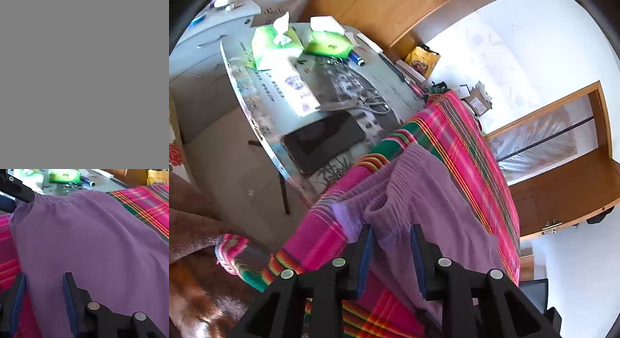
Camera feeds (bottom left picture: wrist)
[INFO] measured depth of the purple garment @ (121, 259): 16.2cm
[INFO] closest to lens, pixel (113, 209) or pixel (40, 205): Pixel (40, 205)
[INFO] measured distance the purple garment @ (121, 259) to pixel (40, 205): 11.3cm
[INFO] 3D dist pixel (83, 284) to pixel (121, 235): 8.0cm
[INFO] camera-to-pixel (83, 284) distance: 13.5cm
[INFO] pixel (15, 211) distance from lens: 16.4cm
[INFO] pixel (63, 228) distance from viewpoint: 16.4cm
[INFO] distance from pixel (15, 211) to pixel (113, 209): 13.5cm
